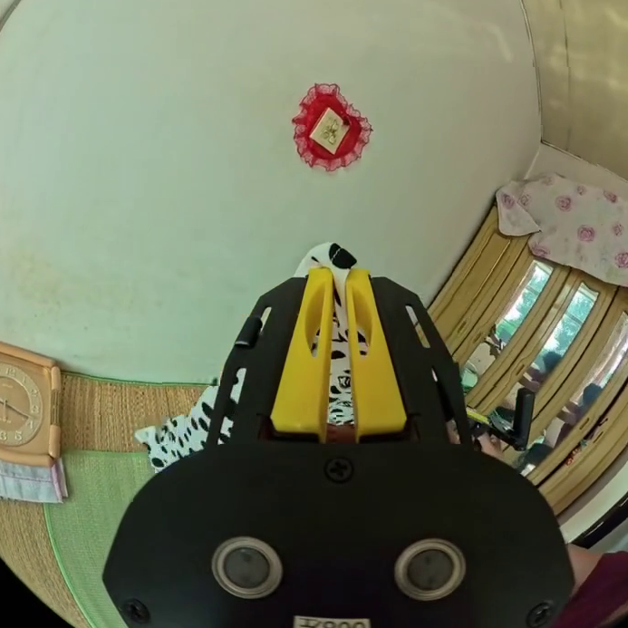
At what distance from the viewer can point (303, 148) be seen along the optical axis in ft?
1.86

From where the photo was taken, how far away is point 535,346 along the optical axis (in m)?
1.09

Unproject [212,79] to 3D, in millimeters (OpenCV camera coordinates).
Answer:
(-229, -470, 359)

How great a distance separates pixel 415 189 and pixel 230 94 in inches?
29.73

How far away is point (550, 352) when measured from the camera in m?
1.04

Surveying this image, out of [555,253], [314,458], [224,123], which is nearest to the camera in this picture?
[314,458]

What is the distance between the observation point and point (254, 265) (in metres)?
0.71

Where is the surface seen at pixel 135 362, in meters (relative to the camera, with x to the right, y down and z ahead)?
(-0.553, 0.162, 0.683)

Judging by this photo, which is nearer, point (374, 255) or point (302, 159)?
point (302, 159)

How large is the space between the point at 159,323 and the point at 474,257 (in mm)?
1648

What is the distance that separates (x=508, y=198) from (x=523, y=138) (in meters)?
0.53

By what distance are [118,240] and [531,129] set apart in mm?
2371

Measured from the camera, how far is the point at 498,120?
849 millimetres

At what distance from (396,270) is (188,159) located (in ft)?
3.13

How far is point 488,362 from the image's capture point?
4.207 ft

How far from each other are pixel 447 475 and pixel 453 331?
1618 millimetres

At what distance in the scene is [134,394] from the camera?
68.0 cm

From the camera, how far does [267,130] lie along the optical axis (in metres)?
0.49

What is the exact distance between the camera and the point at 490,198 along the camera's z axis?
1245 millimetres

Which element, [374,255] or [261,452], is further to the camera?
[374,255]

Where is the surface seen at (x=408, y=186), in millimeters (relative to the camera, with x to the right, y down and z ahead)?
(354, -480, 839)

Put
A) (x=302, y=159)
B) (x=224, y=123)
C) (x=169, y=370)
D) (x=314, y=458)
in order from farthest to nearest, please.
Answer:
(x=169, y=370)
(x=302, y=159)
(x=224, y=123)
(x=314, y=458)

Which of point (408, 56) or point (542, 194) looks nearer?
point (408, 56)
